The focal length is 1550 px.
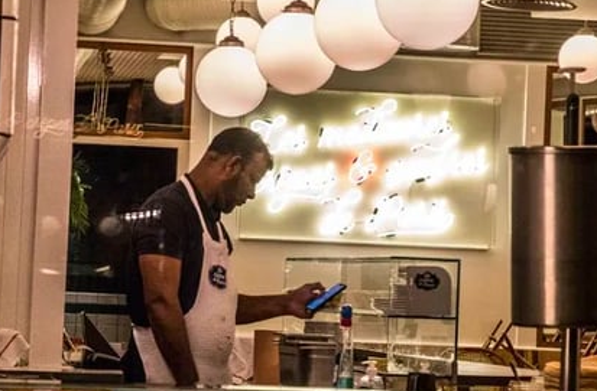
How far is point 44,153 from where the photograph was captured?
6.18m

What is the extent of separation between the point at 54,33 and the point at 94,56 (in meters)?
5.72

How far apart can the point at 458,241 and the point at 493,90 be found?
1.23 metres

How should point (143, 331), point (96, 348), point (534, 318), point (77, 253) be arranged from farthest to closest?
point (77, 253), point (96, 348), point (143, 331), point (534, 318)

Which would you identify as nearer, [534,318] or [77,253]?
[534,318]

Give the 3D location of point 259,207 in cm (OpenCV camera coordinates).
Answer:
(-30, 9, 1200)

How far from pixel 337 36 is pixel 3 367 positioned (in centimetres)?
155

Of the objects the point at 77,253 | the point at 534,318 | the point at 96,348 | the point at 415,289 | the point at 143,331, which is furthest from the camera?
the point at 77,253

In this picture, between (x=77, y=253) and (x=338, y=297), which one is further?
(x=77, y=253)

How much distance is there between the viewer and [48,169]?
6.18m

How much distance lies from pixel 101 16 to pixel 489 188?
3.64 metres

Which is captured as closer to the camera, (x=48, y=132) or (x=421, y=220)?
(x=48, y=132)

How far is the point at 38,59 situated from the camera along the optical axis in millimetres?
6118

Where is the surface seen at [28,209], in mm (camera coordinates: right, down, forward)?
(-1075, 58, 6162)

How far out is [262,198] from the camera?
1202cm

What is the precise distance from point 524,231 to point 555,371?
37 cm

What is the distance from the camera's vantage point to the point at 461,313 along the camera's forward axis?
12019mm

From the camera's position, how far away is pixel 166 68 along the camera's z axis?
37.9 ft

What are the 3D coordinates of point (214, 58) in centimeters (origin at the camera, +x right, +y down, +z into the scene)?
(-33, -55, 617)

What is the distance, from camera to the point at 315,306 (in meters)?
4.12

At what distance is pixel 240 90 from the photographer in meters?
6.09

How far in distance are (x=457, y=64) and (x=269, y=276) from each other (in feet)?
7.35

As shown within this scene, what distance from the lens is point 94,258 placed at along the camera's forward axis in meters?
11.1
